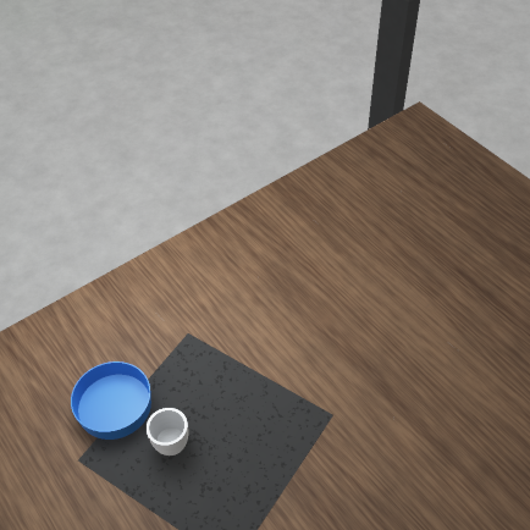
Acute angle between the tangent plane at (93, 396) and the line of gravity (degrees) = 90°
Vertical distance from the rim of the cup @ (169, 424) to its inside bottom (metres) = 0.045m
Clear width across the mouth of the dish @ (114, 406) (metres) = 0.116m
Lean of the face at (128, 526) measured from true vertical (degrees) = 90°
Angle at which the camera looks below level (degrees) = 51°
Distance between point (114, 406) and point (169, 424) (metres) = 0.097m
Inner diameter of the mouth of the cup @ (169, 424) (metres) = 0.051m
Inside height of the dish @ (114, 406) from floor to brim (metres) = 0.030m
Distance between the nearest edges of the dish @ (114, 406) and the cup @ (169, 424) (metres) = 0.022m
